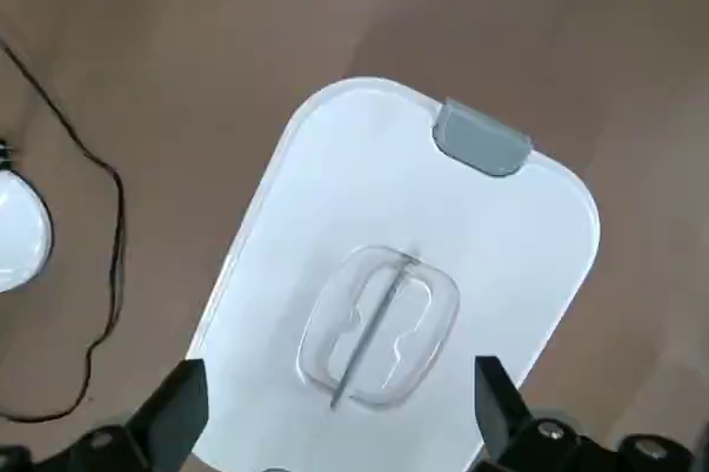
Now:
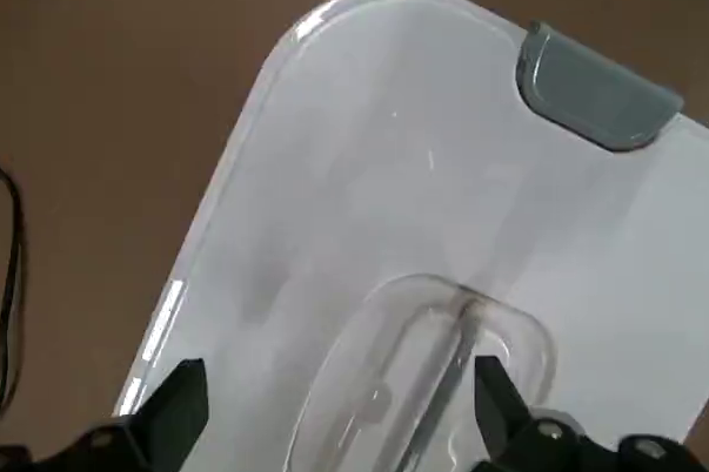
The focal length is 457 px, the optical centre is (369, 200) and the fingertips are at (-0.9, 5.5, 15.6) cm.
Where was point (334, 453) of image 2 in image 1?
[326, 349]
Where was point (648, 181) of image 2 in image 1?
[515, 194]
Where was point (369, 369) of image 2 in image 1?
[347, 300]
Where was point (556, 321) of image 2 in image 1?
[460, 276]
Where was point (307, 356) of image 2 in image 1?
[309, 295]
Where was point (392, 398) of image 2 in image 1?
[360, 317]
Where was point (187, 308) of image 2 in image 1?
[237, 274]
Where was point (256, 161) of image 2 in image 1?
[281, 185]
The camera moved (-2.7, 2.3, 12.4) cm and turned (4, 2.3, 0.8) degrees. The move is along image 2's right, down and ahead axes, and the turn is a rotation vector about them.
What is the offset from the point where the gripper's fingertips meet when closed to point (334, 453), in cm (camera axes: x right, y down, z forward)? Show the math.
In image 1: (326, 349)
Lens distortion: small
Corrected for the turn = (326, 349) rotated by (-4, -2.3, -0.8) degrees = (308, 387)
Parallax in y = 387 - 453 = -66 px
Pixels from centre = 387 - 200 = 187 px
Depth = (focal length * move down - pixels from centre * move ahead) / parallax = (457 * 2.3 - 187 * 12.4) / (-66) = (1051.1 - 2318.8) / (-66) = -1267.7 / (-66) = 19.2 cm
Right of the camera ~ -1.5 cm
Down from the camera ~ 10.8 cm
From the fingertips = (right, down, depth) - fingertips = (-1.5, 10.8, 19.2) - (-0.9, 5.5, 15.6) = (-0.6, 5.3, 3.6) cm
If I closed now, would that point be between the fingertips? no
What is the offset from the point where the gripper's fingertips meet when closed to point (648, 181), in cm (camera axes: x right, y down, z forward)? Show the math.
In image 1: (515, 194)
Lens distortion: small
Corrected for the turn = (515, 194) rotated by (-4, -2.3, -0.8) degrees = (495, 224)
Parallax in x = 495 - 648 = -153 px
Pixels from centre = 495 - 369 = 126 px
Depth = (focal length * move right - pixels from centre * move ahead) / parallax = (457 * (-2.7) - 126 * 12.4) / (-153) = (-1233.9 - 1562.4) / (-153) = -2796.3 / (-153) = 18.3 cm
Right of the camera = (x - centre x) * depth / focal length = (648 - 369) * 18.3 / 457 = 11.2 cm
Down from the camera = (y - centre y) * depth / focal length = (181 - 200) * 18.3 / 457 = -0.8 cm
From the fingertips = (right, down, depth) - fingertips = (11.2, -0.8, 18.3) - (-0.9, 5.5, 15.6) = (12.1, -6.3, 2.7) cm
If I closed now, would that point be between the fingertips? no
